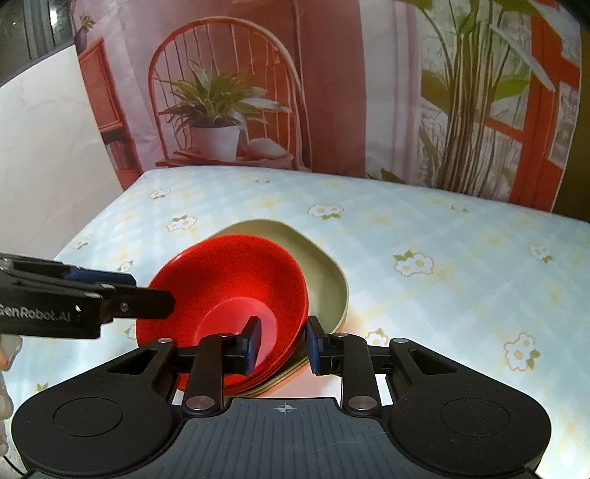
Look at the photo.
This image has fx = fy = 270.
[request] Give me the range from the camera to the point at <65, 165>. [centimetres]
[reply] approx. 76.6 cm
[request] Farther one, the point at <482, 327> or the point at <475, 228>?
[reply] the point at <475, 228>
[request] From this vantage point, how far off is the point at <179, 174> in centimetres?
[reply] approx. 52.5 cm
